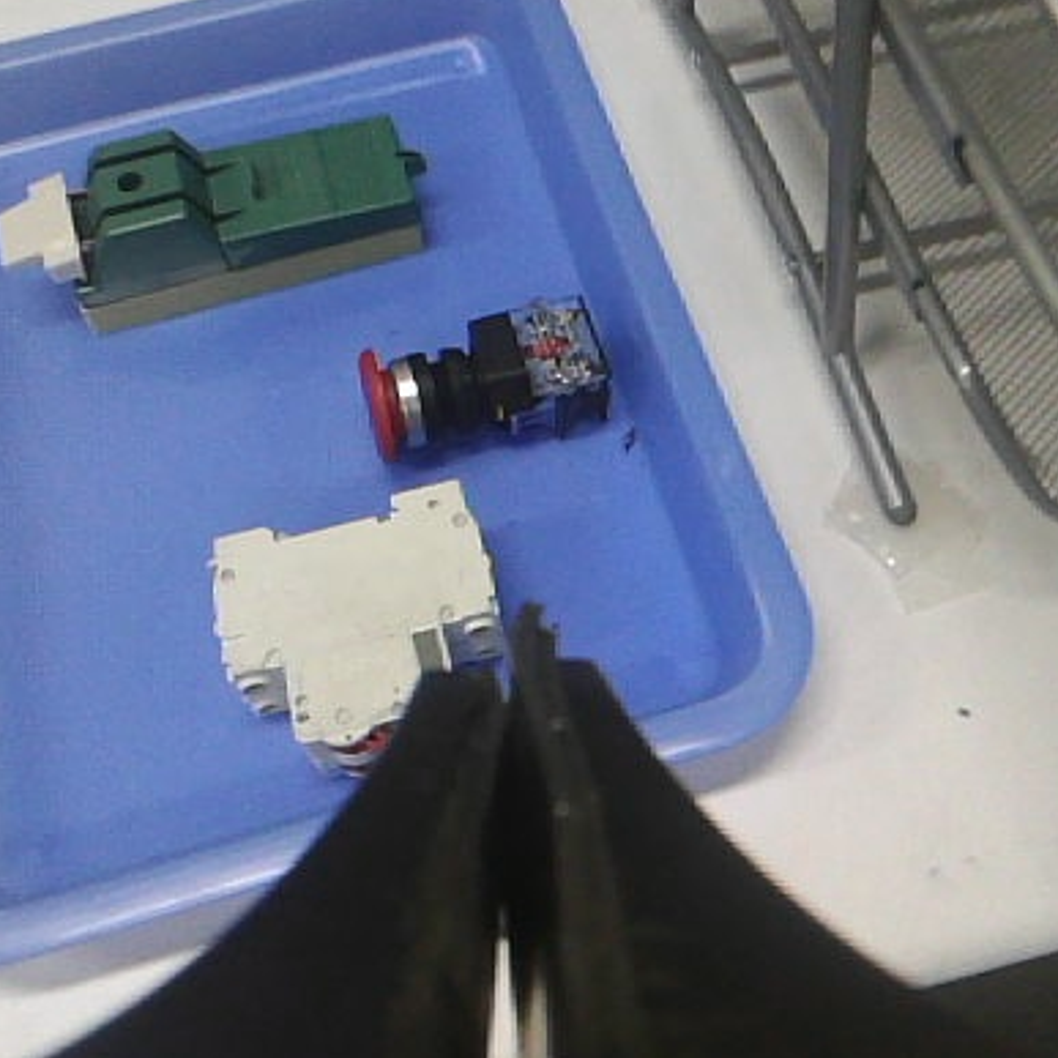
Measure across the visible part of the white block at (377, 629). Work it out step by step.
Real size: about 7.7 cm
Endpoints: (224, 668), (497, 600)
Size in the image = sqrt((497 - 224)^2 + (668 - 600)^2) = 281 px
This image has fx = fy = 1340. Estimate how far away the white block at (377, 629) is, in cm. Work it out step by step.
Depth = focal length * real size / size in the image = 1340 * 7.7 / 281 = 36.7 cm
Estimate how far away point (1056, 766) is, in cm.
37.0
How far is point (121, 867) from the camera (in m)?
0.375
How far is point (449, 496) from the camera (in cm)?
39.0
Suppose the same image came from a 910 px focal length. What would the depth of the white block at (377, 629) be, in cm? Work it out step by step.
Depth = focal length * real size / size in the image = 910 * 7.7 / 281 = 24.9 cm
